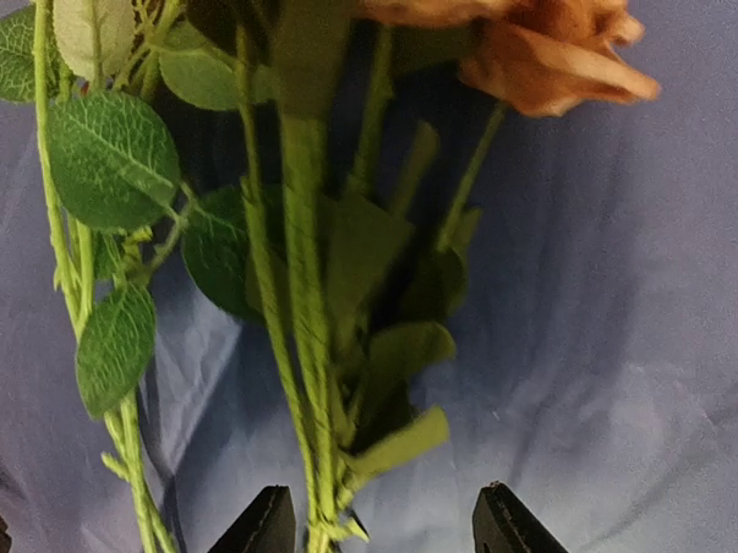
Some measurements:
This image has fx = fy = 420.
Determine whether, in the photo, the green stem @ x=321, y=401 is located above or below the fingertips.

above

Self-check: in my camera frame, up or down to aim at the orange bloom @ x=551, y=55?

up

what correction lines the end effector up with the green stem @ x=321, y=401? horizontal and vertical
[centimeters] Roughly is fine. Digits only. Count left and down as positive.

[+2, -2]

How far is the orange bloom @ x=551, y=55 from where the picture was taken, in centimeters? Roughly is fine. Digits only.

7

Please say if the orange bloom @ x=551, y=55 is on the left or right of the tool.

right

